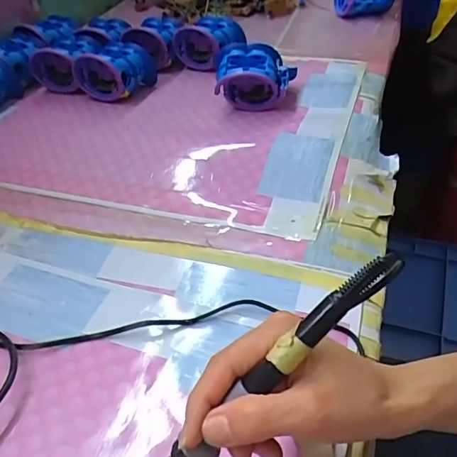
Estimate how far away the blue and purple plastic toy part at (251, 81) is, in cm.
64.7
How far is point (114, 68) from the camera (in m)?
0.663
